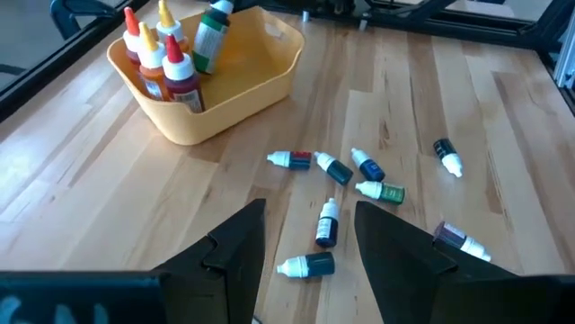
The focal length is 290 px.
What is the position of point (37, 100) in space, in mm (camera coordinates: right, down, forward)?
(-341, -87, 390)

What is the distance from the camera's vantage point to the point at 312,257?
10.00 inches

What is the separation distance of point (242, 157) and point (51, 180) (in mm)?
205

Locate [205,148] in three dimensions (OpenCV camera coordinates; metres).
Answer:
(-0.100, -0.018, 0.347)

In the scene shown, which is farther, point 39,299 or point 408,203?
point 408,203

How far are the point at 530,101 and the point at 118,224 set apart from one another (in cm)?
57.4

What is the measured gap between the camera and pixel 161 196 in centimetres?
30.4

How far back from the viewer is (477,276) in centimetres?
5.7

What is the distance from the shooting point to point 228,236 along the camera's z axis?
2.91 inches

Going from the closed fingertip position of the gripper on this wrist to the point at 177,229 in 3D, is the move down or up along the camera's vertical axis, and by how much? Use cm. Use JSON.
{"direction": "down", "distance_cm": 4.4}

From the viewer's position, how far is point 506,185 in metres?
0.331

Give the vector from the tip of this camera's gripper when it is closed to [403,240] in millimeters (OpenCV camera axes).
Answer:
(19, 0, -36)

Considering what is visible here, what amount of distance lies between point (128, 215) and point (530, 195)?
434 mm

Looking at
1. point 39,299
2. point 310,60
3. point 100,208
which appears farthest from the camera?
point 310,60

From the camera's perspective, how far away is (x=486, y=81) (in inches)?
18.22

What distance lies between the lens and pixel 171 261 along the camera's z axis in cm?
6.2

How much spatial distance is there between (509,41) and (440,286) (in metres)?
0.657

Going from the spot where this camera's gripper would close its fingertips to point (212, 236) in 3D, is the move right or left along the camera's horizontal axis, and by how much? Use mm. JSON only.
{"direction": "left", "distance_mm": 30}

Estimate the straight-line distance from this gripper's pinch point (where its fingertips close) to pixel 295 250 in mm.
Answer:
175

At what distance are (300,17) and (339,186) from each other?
400 mm

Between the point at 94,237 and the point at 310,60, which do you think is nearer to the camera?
the point at 94,237

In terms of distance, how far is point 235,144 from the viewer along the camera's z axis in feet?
1.161

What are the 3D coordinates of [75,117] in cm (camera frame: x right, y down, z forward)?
(-27.6, -6.1, 37.3)

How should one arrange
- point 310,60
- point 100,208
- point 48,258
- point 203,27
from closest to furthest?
point 48,258
point 100,208
point 203,27
point 310,60

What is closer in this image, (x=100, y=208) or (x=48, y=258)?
(x=48, y=258)

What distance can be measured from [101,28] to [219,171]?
371 mm

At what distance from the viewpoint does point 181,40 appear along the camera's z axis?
0.328m
